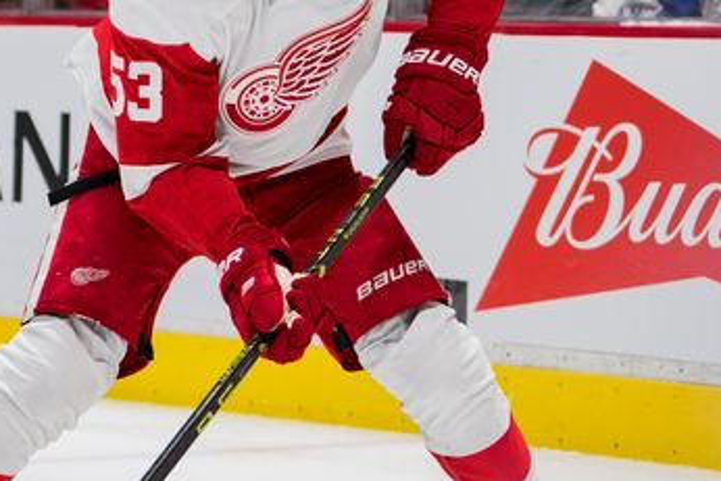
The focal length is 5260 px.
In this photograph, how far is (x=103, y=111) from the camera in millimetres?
6821

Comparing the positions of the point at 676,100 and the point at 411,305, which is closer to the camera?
the point at 411,305

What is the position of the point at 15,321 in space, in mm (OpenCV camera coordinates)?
(-843, 199, 12841)

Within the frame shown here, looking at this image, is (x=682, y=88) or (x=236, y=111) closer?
(x=236, y=111)

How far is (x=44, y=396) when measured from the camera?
650 cm

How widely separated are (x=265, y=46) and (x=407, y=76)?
1.86ft

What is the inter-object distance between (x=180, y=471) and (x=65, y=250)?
3.25 metres

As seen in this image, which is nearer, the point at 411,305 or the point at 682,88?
the point at 411,305

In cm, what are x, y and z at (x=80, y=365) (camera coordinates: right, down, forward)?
(-35, 16, 656)

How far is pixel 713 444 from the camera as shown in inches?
401

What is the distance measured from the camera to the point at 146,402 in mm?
12290

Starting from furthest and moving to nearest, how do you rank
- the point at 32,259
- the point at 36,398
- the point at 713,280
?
the point at 32,259, the point at 713,280, the point at 36,398

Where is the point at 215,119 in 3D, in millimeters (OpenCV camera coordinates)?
(-181, -151, 6557)

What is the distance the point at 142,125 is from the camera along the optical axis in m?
6.32

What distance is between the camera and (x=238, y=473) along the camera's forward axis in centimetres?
1005

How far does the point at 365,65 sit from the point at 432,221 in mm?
4200

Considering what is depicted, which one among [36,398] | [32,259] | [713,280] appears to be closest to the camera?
[36,398]

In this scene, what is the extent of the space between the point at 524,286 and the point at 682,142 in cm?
67

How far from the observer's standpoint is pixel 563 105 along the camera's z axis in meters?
10.7

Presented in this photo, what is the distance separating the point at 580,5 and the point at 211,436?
119 cm

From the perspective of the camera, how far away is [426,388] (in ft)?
22.8

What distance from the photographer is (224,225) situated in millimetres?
6256

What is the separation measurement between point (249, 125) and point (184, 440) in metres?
0.47
